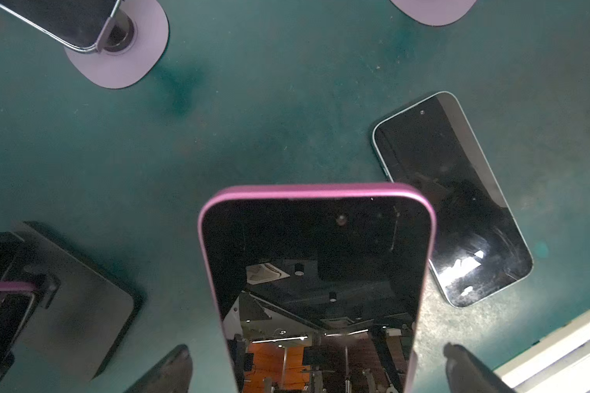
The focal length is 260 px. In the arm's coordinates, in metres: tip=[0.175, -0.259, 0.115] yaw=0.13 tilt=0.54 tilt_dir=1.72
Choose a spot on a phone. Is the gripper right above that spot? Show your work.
Phone: pixel (429, 152)
Going straight down, the gripper lands at: (315, 358)
Gap right in the image ≈ 0.087 m
Gap up in the image ≈ 0.103 m
Image right, in the arm's axes = (cos(yaw), sin(yaw)) = (cos(0.13), sin(0.13)) = (0.992, 0.130)
Image up, in the arm's axes = (-sin(yaw), cos(yaw)) = (-0.130, 0.992)
Move = gap right × image right + gap up × image up = 0.087 × (0.992, 0.130) + 0.103 × (-0.130, 0.992) = (0.073, 0.113) m
Goal = tip + move = (0.175, -0.259) + (0.073, 0.113) = (0.248, -0.146) m
Distance to move = √(0.073² + 0.113²) = 0.135 m
Lined up (within 0.02 m)? 0.135 ≥ 0.02, so no
